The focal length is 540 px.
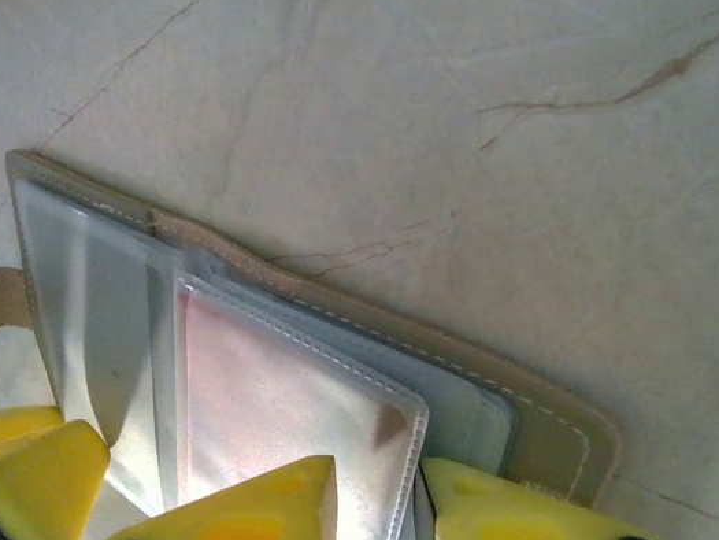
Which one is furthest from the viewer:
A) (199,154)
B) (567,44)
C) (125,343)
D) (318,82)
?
(125,343)

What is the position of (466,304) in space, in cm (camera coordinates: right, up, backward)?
(1.7, -0.6, -8.6)

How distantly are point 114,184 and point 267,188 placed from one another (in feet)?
0.161

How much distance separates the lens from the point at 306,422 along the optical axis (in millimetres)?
106

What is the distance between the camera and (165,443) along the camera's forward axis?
138 millimetres

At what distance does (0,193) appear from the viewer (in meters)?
0.162

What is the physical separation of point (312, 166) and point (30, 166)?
9.2cm

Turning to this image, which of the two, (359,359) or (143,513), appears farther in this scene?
(143,513)

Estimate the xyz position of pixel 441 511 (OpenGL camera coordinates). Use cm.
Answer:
(1.1, -3.2, -7.0)

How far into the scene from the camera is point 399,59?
0.079 m

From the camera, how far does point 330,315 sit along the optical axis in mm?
98

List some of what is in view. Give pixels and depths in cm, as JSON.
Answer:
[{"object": "frosted top sleeve", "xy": [389, 362], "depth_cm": 9.1}]

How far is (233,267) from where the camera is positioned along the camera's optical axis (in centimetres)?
10.8

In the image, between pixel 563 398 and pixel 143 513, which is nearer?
pixel 563 398

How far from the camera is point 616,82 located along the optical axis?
0.065m

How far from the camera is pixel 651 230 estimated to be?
0.068m

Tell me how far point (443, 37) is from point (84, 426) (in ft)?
0.459

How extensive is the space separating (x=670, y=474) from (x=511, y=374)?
0.026 meters
